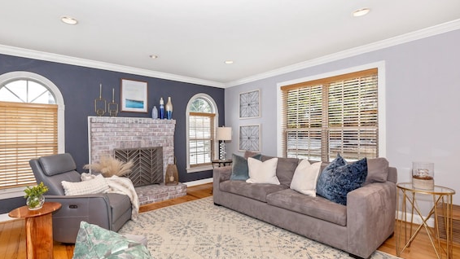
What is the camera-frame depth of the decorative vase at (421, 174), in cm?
234.4
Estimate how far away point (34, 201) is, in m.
2.271
